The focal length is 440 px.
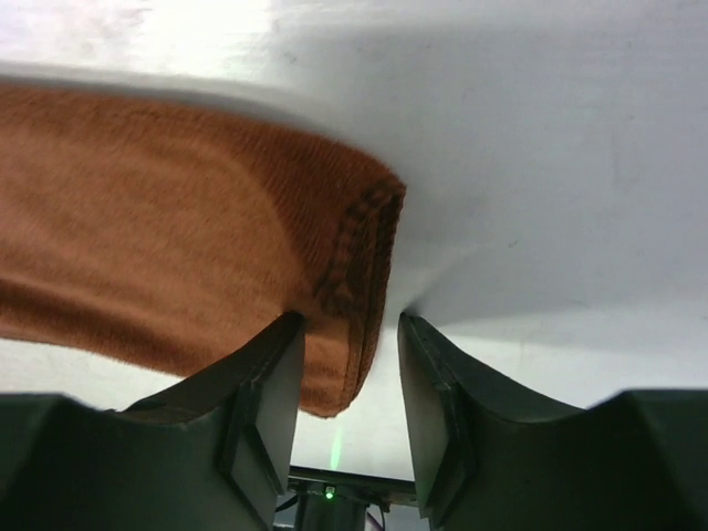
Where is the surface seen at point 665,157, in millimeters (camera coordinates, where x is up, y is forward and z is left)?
(21, 84, -61)

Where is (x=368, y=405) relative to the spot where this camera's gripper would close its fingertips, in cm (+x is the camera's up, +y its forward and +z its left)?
(-5.2, 6.9, -1.2)

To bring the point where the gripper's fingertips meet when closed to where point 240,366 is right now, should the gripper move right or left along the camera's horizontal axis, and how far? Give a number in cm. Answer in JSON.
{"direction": "left", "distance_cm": 2.1}

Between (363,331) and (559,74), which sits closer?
(559,74)

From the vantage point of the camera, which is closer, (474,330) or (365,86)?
(365,86)

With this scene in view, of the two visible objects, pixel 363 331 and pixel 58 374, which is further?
pixel 58 374

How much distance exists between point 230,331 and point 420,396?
0.262 feet

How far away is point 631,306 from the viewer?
0.124 metres

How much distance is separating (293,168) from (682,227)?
0.089 m

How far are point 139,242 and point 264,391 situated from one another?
0.064 metres

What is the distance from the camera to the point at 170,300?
14.8 centimetres

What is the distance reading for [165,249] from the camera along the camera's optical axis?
12.5 centimetres

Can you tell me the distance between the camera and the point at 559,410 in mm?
69

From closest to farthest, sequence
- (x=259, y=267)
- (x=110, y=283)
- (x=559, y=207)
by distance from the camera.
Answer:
(x=559, y=207)
(x=259, y=267)
(x=110, y=283)

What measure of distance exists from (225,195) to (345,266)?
35mm

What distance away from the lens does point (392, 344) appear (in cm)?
16.2

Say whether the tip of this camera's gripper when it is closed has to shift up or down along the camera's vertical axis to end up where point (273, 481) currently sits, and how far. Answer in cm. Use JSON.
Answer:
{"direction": "down", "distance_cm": 3.2}

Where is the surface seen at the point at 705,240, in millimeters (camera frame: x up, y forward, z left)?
(5, 100, -82)

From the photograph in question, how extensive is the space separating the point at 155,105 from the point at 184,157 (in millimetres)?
12

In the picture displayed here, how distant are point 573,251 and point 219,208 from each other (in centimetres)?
8.9

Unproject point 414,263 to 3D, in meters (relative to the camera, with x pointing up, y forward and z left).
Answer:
(0.000, 0.121, -0.017)

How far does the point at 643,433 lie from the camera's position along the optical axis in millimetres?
31

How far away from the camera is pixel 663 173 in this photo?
87 mm

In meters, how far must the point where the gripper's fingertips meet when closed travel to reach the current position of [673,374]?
0.118

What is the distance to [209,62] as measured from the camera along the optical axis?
0.081 meters

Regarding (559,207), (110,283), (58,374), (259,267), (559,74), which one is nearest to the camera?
(559,74)

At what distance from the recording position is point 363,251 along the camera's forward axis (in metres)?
0.111
